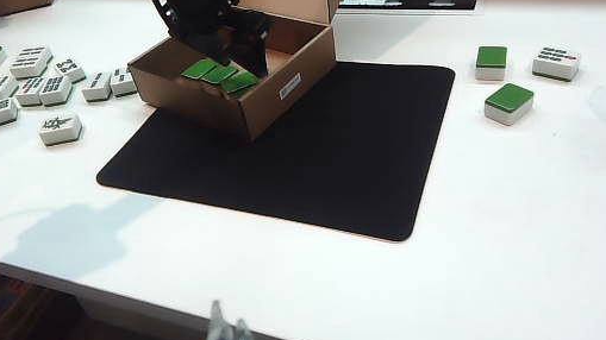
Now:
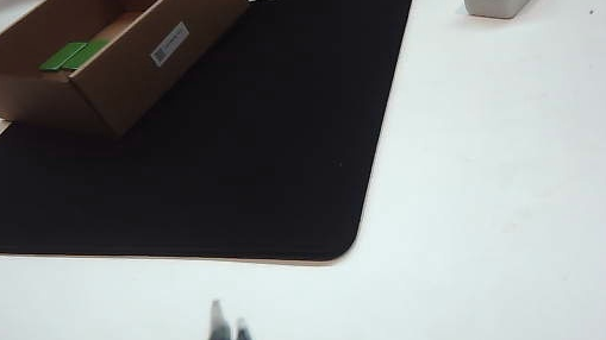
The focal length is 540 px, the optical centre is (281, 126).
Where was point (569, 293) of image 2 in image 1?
[515, 275]
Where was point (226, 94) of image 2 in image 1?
[324, 128]
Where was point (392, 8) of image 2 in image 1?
[437, 97]
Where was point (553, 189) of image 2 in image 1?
[516, 228]
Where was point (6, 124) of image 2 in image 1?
[153, 108]
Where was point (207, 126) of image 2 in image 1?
[314, 147]
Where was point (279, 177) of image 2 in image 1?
[365, 190]
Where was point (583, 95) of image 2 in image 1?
[540, 183]
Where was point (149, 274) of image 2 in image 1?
[288, 229]
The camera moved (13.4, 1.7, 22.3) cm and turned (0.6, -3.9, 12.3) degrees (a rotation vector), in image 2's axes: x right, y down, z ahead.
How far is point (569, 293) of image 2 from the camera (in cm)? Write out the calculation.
In image 1: (515, 275)
Lens distortion: small
With the camera's turn undone = (515, 275) rotated by (-0.6, 3.9, -12.3) degrees = (589, 227)
Shift in y = 227 - 293 = -66 px
Pixels from centre = 227 - 126 = 101 px
Depth = (focal length * move down - pixels from centre * move ahead) / shift = (540 * 1.7 - 101 * 22.3) / (-66) = (918 - 2252.3) / (-66) = -1334.3 / (-66) = 20.2 cm
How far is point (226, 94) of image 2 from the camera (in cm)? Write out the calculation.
In image 1: (324, 128)
Lens distortion: small
With the camera's turn undone = (324, 128) rotated by (-0.6, 3.9, -12.3) degrees = (361, 120)
Shift in x = 361 - 226 = 135 px
Pixels from centre = 361 - 281 = 80 px
Depth = (focal length * move right - pixels from centre * move ahead) / shift = (540 * 13.4 - 80 * 22.3) / 135 = (7236 - 1784) / 135 = 5452 / 135 = 40.4 cm
